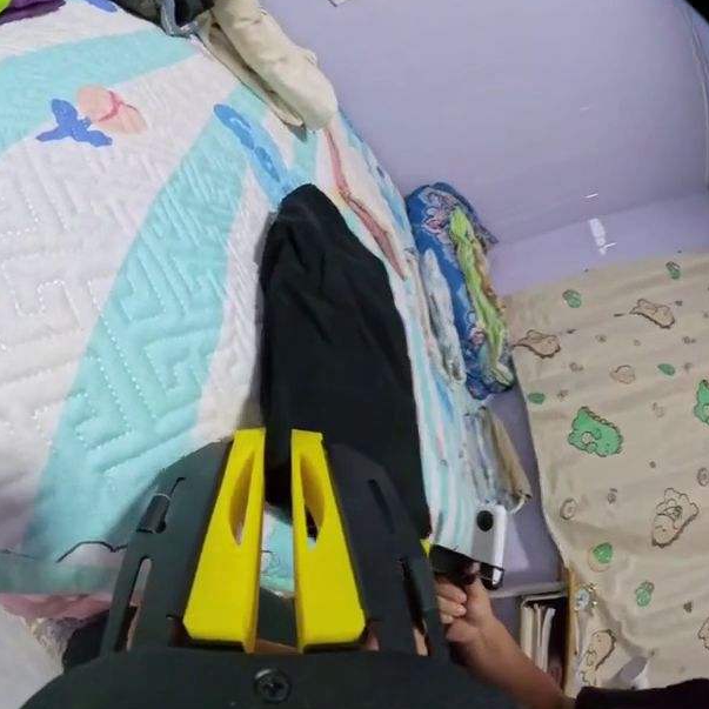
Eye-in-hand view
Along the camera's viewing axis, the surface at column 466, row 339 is 1.9 meters out.
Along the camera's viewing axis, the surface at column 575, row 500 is 1.8 meters out.
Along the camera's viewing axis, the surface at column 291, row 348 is 0.3 meters out.
